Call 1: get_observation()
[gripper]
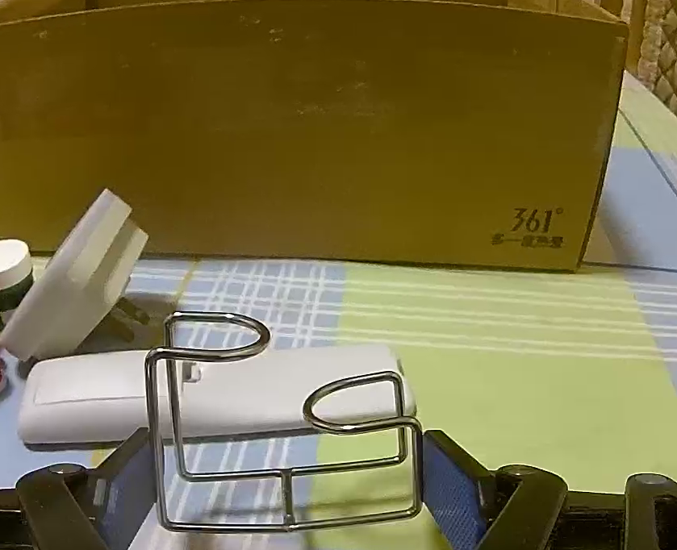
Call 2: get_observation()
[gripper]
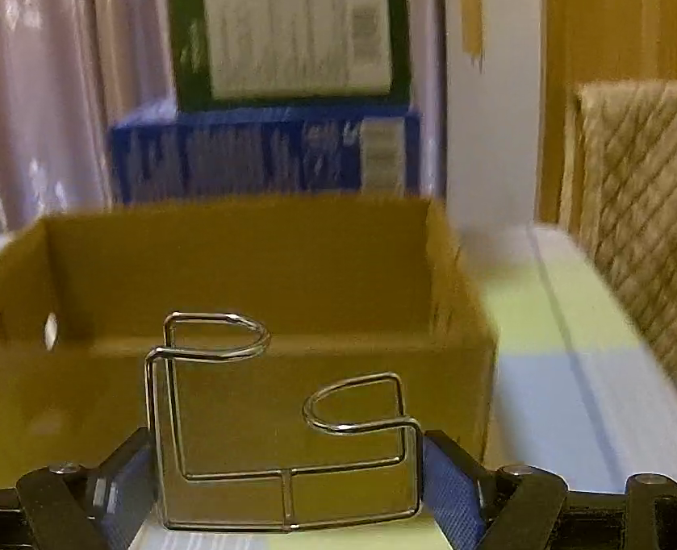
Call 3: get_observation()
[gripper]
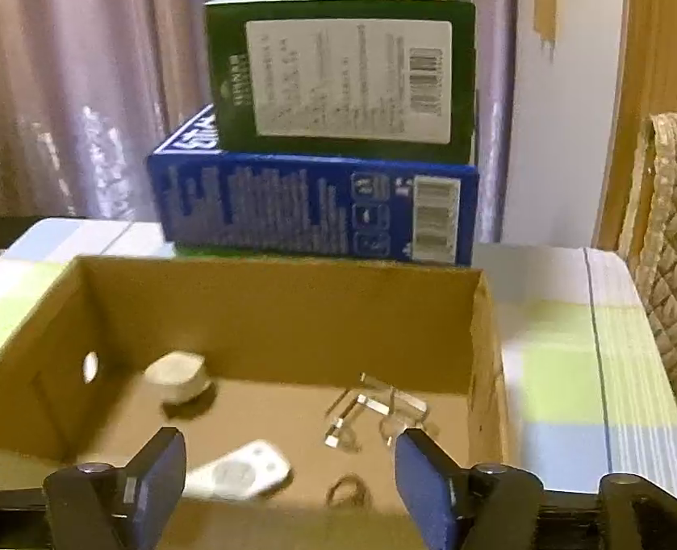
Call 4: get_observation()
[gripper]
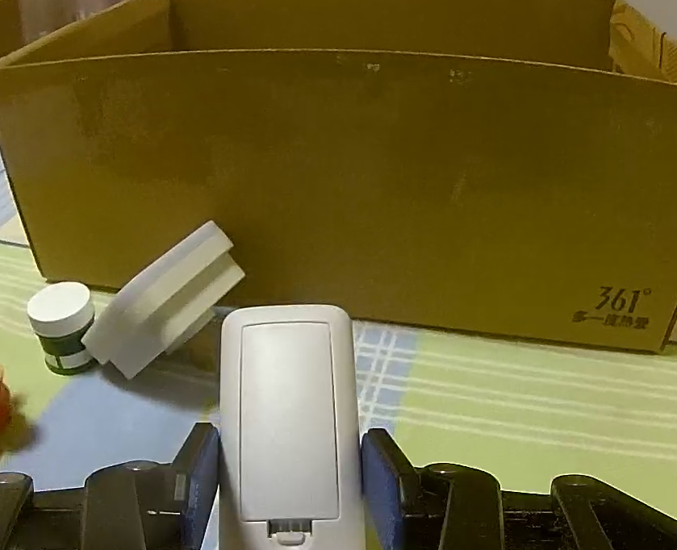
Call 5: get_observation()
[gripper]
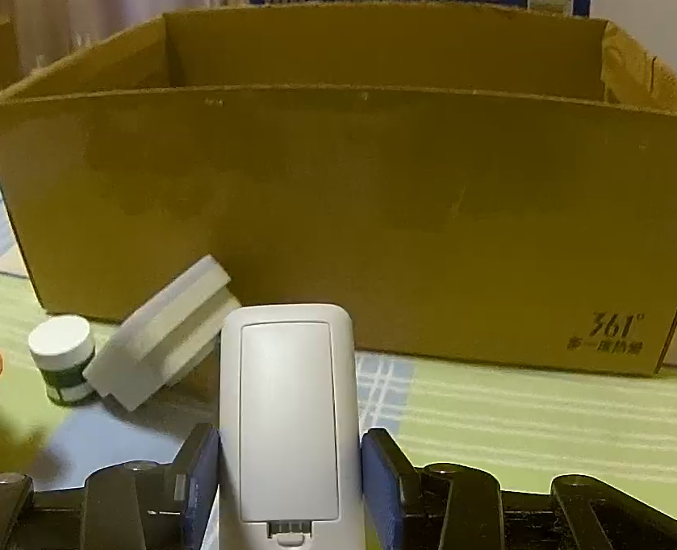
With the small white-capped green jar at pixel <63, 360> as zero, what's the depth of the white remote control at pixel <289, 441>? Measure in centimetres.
-11.0
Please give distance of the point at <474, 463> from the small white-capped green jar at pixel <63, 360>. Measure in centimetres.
18.1
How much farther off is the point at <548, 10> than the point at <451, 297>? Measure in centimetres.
15.2
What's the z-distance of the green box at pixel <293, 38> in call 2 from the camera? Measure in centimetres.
46.9
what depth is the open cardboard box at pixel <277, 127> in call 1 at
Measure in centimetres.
25.4
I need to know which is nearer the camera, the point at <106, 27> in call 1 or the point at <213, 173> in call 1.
point at <106, 27> in call 1
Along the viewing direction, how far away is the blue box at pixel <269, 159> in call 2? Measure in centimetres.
51.4
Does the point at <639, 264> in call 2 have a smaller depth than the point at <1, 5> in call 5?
yes
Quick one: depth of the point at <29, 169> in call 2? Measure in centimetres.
158.1
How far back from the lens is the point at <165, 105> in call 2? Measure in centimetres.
57.6
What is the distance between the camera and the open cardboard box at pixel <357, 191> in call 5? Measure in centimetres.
23.7
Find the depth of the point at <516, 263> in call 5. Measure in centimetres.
24.1
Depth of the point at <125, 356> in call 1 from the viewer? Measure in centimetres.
21.1
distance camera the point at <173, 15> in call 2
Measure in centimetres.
46.8
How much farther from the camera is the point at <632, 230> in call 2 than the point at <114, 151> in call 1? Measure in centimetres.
40.2
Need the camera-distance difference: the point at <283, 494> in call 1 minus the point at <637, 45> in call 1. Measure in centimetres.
-43.4
